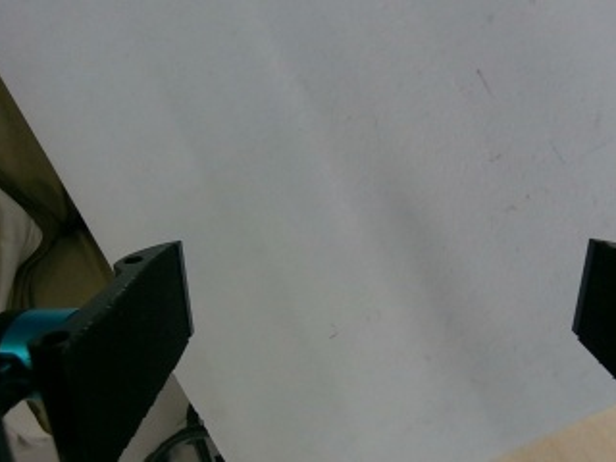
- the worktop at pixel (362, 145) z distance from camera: 224 mm
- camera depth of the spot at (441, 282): 220 mm
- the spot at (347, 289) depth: 232 mm
